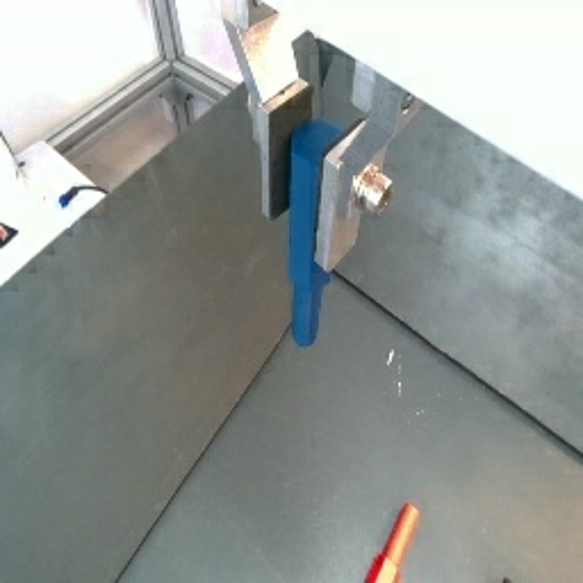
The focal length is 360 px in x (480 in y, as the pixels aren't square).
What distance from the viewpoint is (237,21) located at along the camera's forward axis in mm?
112

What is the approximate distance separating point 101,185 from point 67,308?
1.547ft

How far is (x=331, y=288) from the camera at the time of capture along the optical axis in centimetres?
48.0

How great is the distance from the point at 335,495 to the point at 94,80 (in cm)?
73.3

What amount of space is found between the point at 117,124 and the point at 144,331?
52.5 centimetres

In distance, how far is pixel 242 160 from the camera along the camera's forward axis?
407 mm

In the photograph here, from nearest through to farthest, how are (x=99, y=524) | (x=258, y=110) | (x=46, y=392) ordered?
(x=258, y=110) → (x=46, y=392) → (x=99, y=524)

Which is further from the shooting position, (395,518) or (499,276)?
(499,276)

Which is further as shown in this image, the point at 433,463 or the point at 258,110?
the point at 433,463

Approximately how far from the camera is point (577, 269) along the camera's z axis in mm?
361

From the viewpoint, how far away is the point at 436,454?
37.9cm

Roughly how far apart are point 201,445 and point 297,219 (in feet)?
0.913

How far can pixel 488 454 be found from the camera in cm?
37.8

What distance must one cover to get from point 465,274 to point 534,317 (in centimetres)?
7.6

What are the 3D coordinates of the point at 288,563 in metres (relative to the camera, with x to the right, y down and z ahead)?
(0.003, 0.189, 0.332)

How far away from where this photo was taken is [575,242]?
1.176 feet

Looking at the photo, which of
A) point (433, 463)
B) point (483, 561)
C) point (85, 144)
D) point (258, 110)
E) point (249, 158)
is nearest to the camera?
point (258, 110)

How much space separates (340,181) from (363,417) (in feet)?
1.042

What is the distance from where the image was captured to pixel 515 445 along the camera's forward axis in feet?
1.256

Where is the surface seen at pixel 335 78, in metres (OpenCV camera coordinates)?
(0.067, -0.211, 0.463)

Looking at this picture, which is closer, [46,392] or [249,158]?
[46,392]

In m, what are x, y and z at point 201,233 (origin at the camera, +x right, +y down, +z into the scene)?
(-0.087, -0.048, 0.376)

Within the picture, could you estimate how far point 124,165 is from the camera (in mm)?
742
